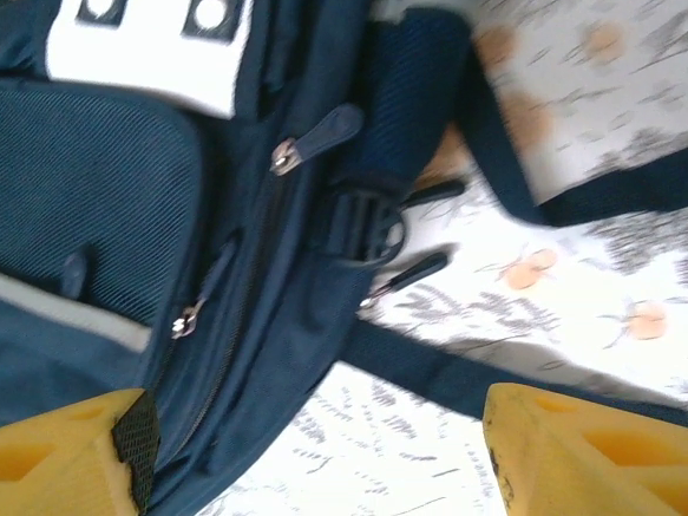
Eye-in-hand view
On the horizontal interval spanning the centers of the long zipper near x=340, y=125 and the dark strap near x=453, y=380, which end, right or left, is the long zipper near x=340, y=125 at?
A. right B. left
B.
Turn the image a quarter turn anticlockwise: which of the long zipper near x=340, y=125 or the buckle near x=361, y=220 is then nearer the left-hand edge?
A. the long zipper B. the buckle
A.
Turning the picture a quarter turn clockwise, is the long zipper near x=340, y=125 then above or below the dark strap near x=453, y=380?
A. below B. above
B.
